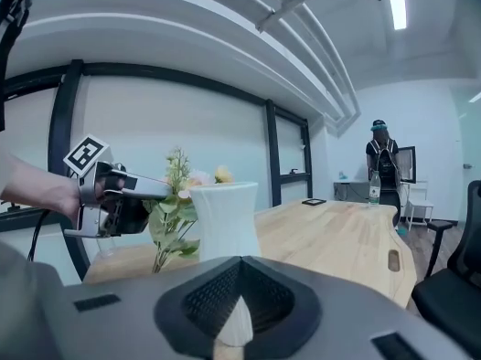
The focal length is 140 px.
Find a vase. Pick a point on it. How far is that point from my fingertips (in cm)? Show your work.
Where the fingertips would meet: at (234, 253), depth ≈ 10.7 cm
Vase: at (225, 206), depth ≈ 12.7 cm
Ahead = object depth - fingertip depth = 12.7 - 10.7 = 2.0 cm
Right of the fingertips ≈ -1.0 cm
Down from the fingertips ≈ -3.6 cm
Total distance = √(ahead² + right² + down²) = √(2.0² + (-1.0)² + (-3.6)²) = 4.2 cm
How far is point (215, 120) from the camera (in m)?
1.073
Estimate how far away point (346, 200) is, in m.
2.186
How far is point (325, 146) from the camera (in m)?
1.813
